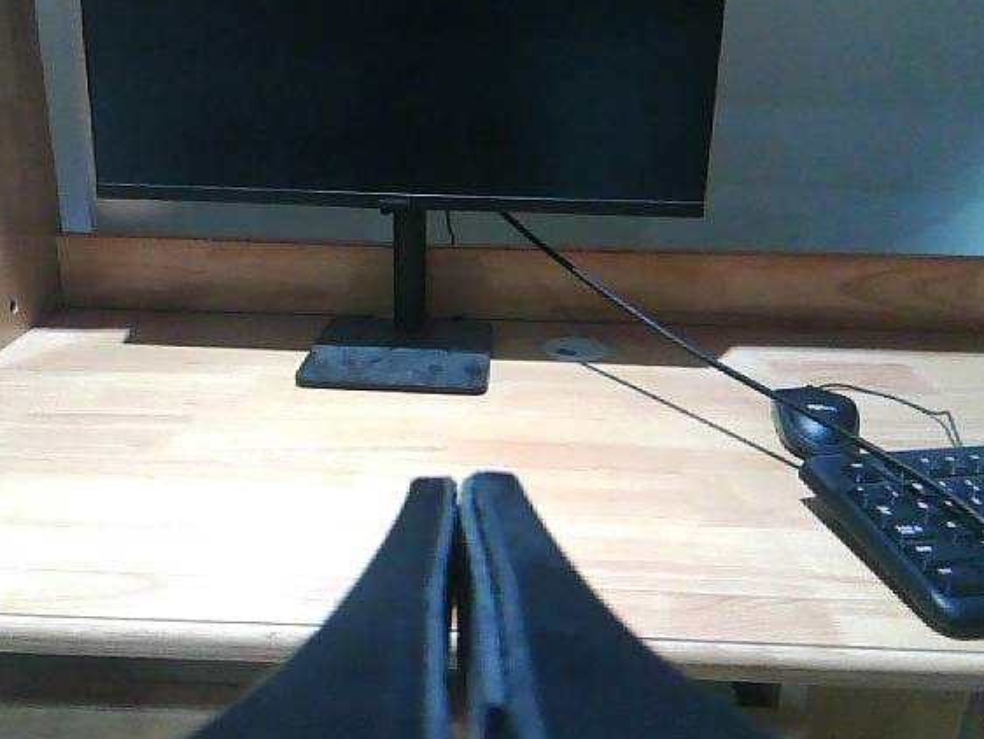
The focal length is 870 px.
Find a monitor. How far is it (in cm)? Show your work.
Pixel: (400, 70)
Opposite edges: (95, 161), (708, 161)
Size in pixels = 708 - 95 = 613 px
Actual size ~ 53.2 cm
Distance from the camera = focal length * actual size / size in pixels = 870 * 53.2 / 613 = 75.5 cm
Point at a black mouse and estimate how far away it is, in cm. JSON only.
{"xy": [820, 407], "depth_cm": 67.2}
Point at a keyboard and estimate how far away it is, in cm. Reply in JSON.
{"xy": [937, 534], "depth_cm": 51.7}
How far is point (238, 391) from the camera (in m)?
0.76
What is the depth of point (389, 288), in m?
0.94
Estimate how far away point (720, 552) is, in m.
0.54
